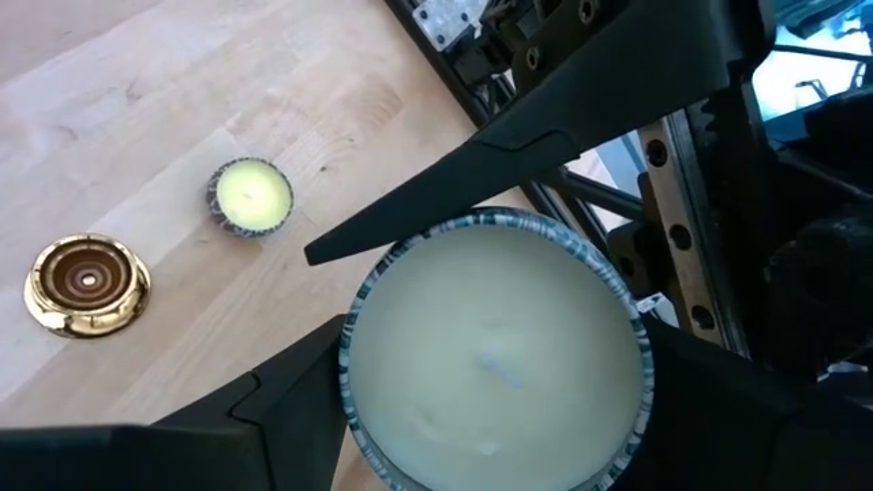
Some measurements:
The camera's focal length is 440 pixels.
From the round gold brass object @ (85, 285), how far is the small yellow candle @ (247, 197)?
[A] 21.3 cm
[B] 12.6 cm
B
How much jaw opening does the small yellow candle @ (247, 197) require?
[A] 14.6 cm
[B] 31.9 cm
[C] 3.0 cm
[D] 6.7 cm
D
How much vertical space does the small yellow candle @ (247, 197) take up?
1.8 cm
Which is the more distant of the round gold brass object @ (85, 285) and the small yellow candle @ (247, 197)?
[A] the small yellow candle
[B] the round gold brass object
A
